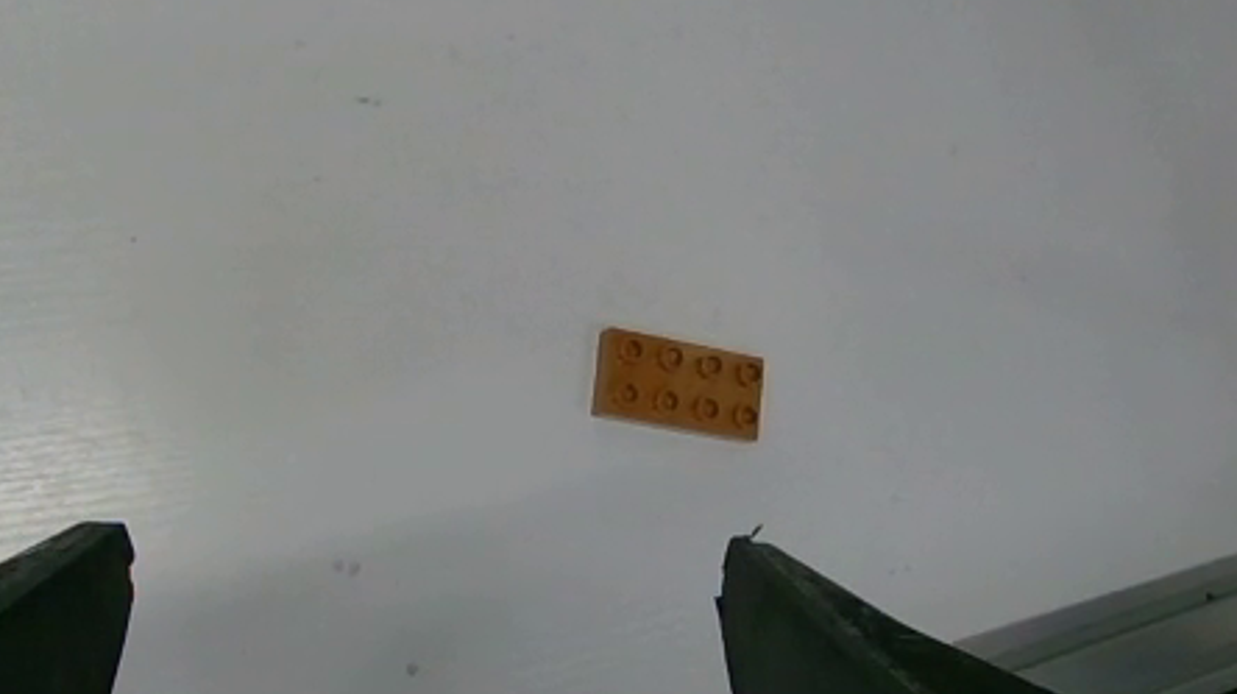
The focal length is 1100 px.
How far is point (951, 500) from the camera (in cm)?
43.6
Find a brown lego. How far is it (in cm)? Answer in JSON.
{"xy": [670, 383], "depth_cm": 39.6}
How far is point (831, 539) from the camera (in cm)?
41.7
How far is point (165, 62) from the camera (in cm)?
36.0
